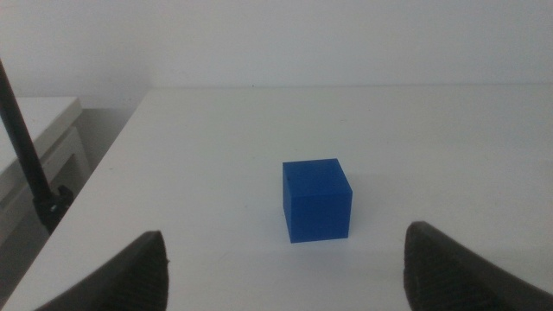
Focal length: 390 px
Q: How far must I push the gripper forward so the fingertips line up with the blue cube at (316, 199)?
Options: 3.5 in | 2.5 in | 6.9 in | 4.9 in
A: 6.9 in
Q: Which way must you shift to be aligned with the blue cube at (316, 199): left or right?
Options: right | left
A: right
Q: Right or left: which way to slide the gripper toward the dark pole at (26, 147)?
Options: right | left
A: left
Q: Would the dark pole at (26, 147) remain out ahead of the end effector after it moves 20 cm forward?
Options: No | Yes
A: Yes
